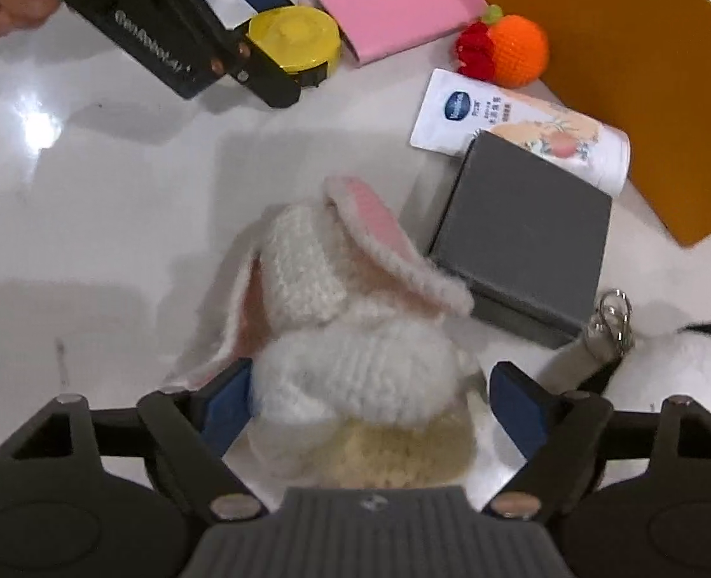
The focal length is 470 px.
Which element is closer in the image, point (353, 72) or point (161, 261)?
point (161, 261)

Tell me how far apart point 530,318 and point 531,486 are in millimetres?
130

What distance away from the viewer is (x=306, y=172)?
0.221 meters

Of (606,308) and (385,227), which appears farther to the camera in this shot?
(606,308)

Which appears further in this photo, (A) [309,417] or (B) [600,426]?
(A) [309,417]

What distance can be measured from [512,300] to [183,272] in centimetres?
13.9

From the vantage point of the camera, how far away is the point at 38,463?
0.060 metres

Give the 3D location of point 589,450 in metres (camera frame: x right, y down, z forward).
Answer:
(0.040, 0.028, 0.071)

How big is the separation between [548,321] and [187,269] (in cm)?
15.4

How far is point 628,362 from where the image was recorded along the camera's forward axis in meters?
0.166

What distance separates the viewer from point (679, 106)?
18.4cm

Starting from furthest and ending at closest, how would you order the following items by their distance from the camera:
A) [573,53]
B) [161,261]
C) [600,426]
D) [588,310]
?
1. [573,53]
2. [161,261]
3. [588,310]
4. [600,426]

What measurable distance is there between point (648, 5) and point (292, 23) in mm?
184

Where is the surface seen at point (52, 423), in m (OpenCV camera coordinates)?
(-0.059, 0.027, 0.076)

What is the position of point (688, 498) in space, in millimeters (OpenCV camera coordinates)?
(47, 31, 51)

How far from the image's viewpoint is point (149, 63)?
0.148 metres

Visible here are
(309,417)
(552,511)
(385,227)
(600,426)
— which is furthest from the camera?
(385,227)

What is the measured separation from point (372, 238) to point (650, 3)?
0.185 meters

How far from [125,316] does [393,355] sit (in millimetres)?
137

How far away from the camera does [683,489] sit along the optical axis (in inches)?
2.08

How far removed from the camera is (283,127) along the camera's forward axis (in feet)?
0.746

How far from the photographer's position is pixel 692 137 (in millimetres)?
187

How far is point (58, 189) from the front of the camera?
206 mm
